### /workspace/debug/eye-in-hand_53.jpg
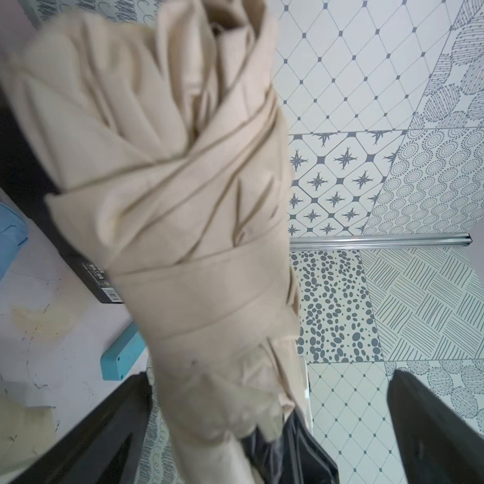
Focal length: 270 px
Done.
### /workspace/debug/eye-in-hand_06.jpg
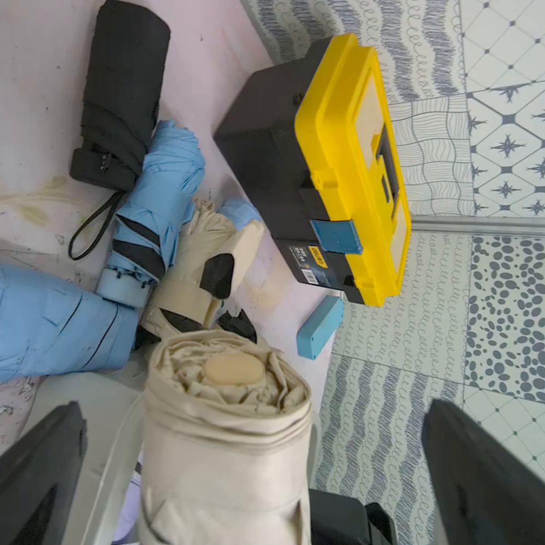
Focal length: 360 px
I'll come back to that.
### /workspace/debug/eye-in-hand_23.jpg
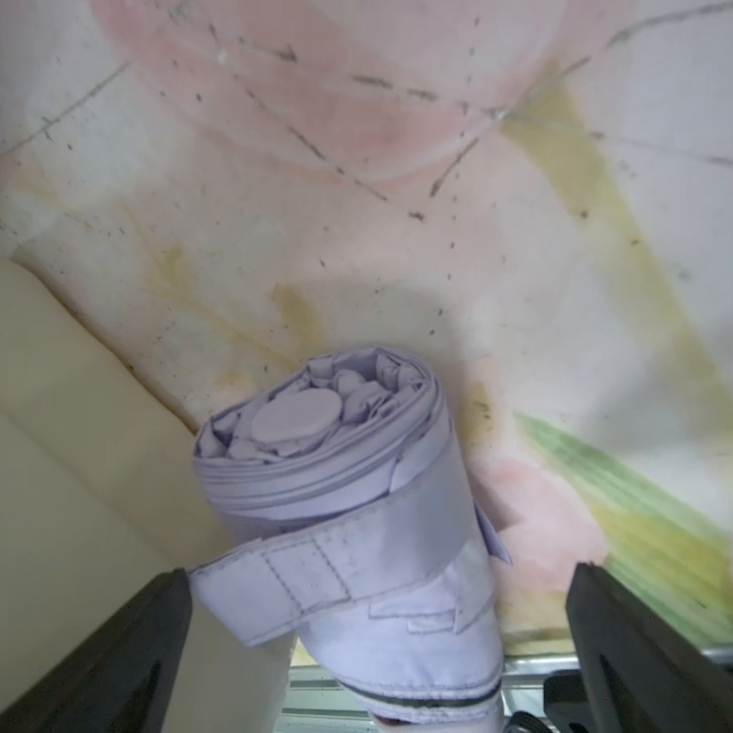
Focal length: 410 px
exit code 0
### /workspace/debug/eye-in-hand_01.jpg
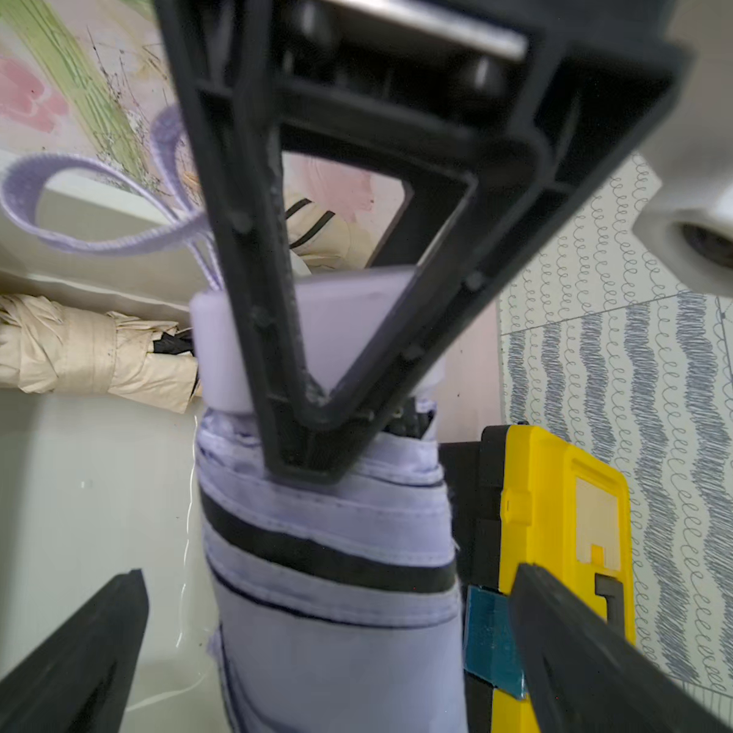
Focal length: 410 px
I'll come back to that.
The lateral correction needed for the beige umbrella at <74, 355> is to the left.
